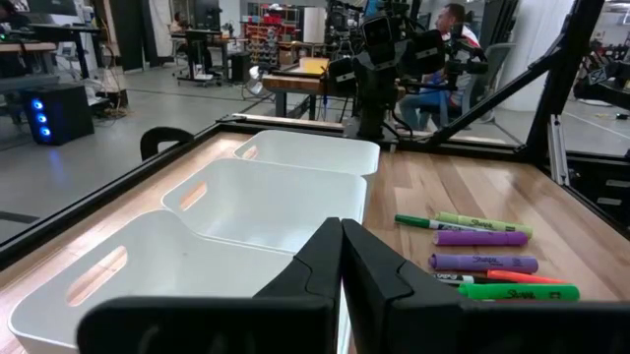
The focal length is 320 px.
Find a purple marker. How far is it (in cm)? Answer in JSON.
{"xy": [456, 262], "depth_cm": 35.3}
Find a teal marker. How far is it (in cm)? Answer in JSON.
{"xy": [404, 219], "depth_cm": 43.9}
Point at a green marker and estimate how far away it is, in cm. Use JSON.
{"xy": [479, 291], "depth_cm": 31.3}
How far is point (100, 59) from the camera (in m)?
3.560
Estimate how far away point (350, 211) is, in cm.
39.9
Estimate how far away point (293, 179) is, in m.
0.402
